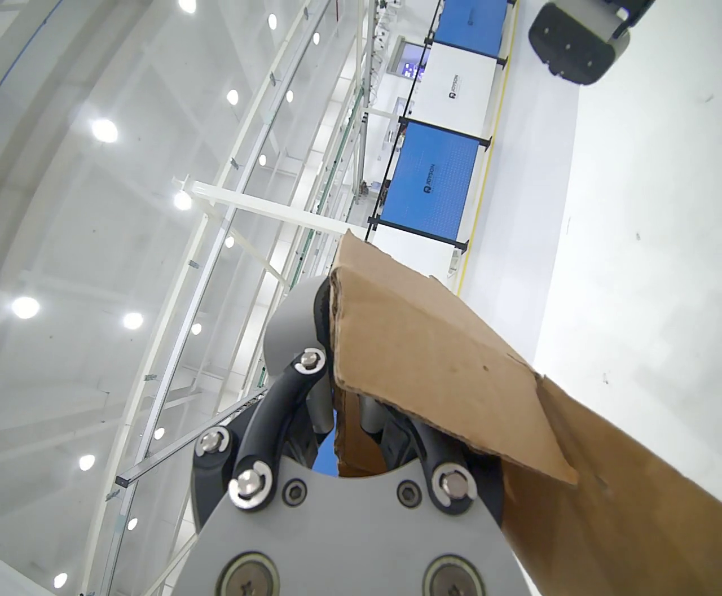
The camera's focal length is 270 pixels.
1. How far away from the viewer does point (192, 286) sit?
The camera is 440.1 centimeters from point (192, 286).
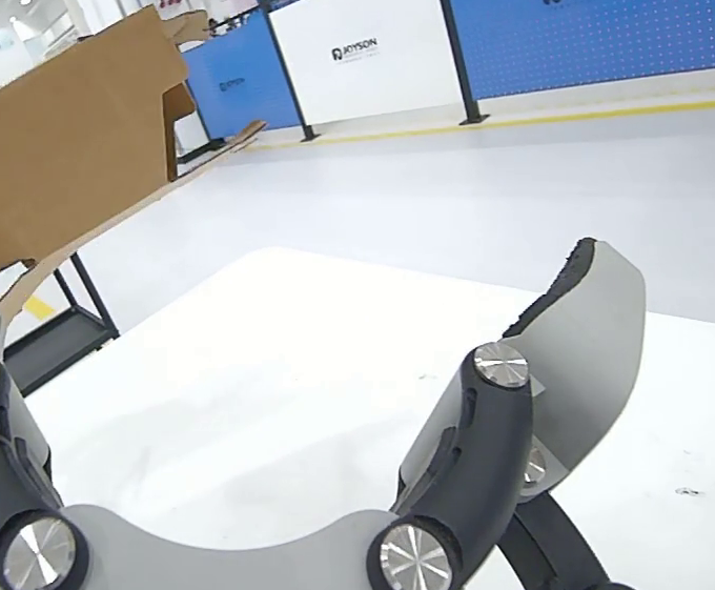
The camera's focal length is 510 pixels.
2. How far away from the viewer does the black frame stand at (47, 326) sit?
The camera is 145.4 centimeters from the black frame stand at (47, 326).
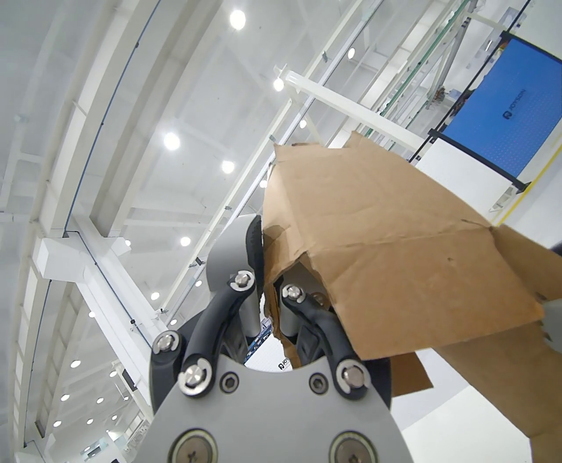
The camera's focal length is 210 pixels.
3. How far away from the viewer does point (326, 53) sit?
The camera is 372.1 centimeters from point (326, 53).
